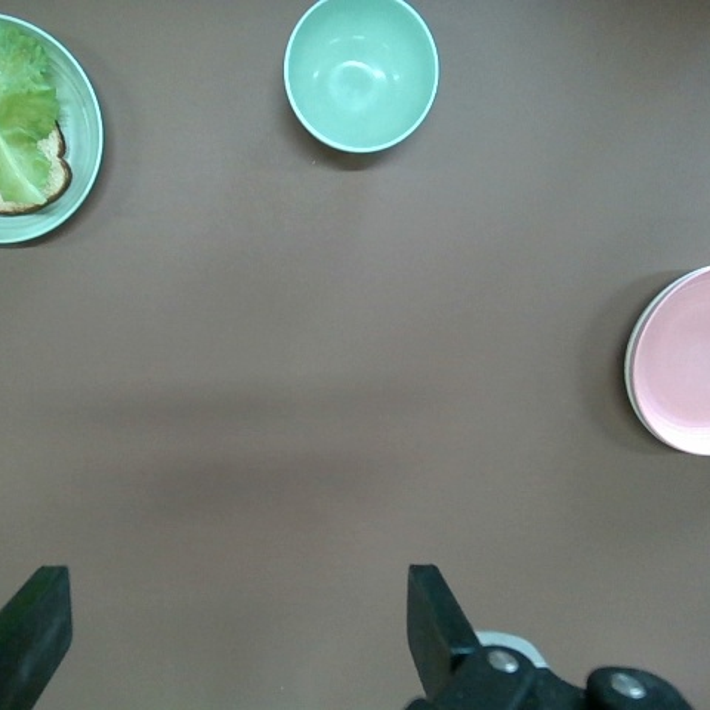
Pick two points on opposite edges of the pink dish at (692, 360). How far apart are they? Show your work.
Actual size ≈ 17.9 cm
Edges: (684, 275), (684, 451)
Size in pixels = 451 - 275 = 176 px
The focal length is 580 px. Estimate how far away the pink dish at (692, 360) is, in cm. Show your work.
Distance from the camera = focal length × actual size / size in pixels = 580 × 17.9 / 176 = 59.0 cm
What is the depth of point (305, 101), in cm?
52.4
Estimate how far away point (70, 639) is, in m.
0.15
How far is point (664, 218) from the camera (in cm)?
57.3
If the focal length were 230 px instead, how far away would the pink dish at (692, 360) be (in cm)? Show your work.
Distance from the camera = focal length × actual size / size in pixels = 230 × 17.9 / 176 = 23.4 cm
